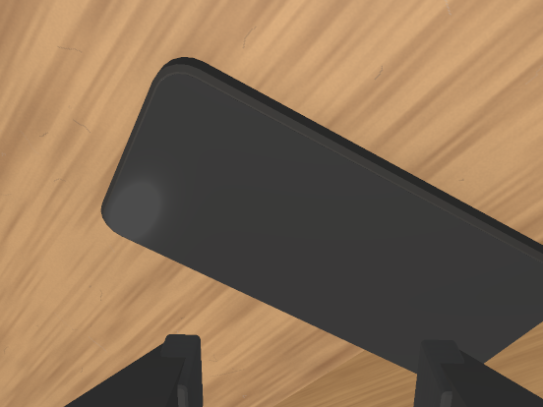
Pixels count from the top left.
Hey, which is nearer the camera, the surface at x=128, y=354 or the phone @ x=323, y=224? the phone @ x=323, y=224
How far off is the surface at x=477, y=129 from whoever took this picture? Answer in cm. 14.1 cm
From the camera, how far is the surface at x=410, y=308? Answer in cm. 17.5 cm
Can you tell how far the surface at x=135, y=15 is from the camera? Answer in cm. 13.5 cm
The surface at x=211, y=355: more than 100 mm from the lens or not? yes
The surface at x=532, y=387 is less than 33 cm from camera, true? yes
